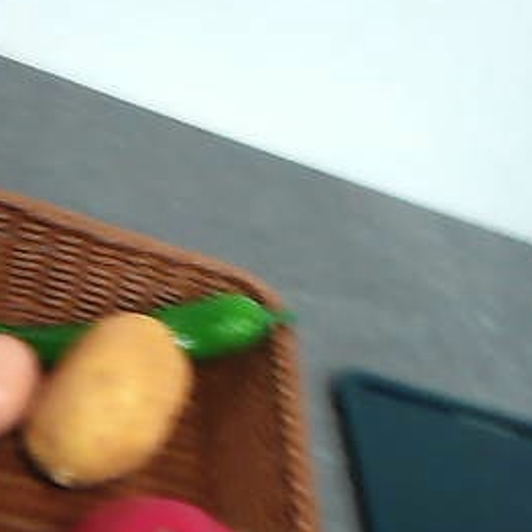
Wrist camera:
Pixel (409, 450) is 0 millimetres above the tabletop.
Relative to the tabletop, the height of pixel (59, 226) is 61 millimetres.
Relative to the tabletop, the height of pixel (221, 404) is 27 millimetres.
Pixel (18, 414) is 38 millimetres above the tabletop.
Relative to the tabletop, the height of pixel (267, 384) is 57 millimetres.
